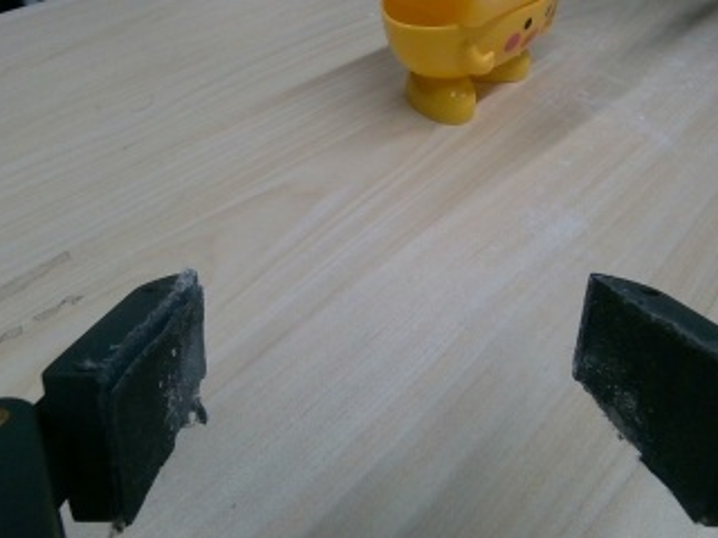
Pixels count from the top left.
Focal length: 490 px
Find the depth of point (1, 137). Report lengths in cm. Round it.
About 27 centimeters.
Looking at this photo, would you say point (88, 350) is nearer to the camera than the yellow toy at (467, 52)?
Yes.
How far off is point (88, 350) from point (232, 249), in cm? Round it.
About 15 centimeters.
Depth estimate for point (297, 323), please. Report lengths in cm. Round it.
About 19 centimeters.
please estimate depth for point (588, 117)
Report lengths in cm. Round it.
About 28 centimeters.
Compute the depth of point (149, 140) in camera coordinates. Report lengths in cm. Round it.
About 27 centimeters.
